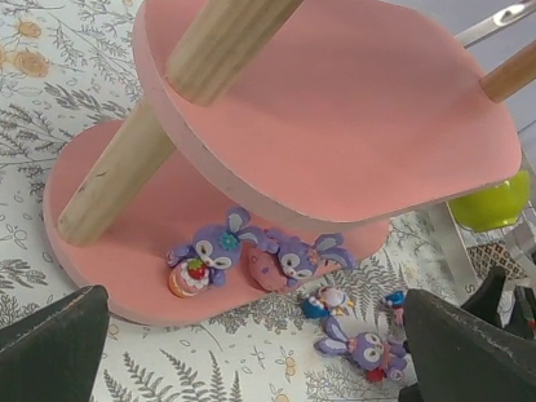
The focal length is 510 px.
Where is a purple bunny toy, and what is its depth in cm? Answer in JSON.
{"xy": [382, 358], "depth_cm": 49.5}
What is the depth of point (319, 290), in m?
0.50
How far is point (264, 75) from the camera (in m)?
0.28
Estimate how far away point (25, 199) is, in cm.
37.2
